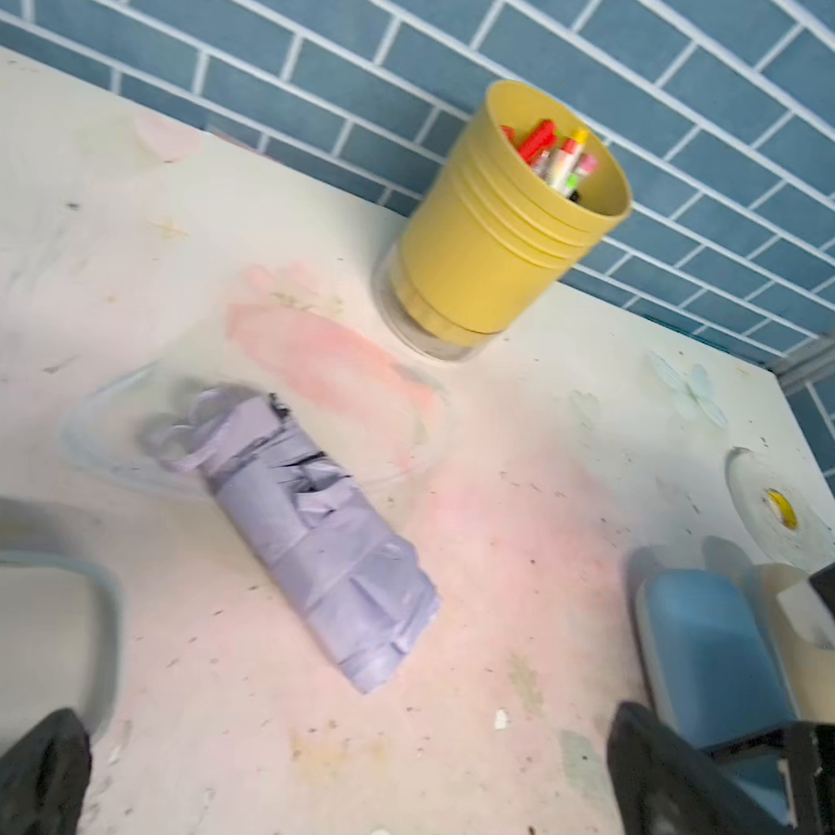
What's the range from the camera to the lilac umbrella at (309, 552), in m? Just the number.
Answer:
0.272
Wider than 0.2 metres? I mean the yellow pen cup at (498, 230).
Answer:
no
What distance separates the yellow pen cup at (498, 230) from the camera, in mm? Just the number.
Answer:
335
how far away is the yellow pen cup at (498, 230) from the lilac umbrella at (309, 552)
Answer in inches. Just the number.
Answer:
8.6
